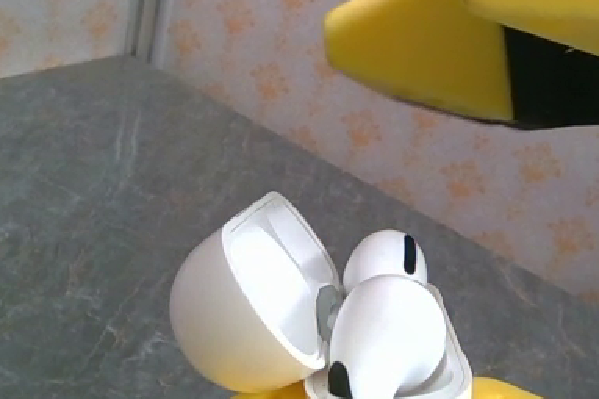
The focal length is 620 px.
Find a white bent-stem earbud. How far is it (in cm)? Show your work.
Position in the image: (387, 340)
Edges: (332, 336), (444, 342)
Size in the image = sqrt((444 - 332)^2 + (342 - 336)^2) = 112 px
True size ≈ 1.4 cm
Distance from the camera = focal length * true size / size in the image = 620 * 1.4 / 112 = 7.8 cm
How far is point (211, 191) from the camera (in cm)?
61.1
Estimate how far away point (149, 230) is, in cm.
52.9
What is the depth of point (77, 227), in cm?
50.3
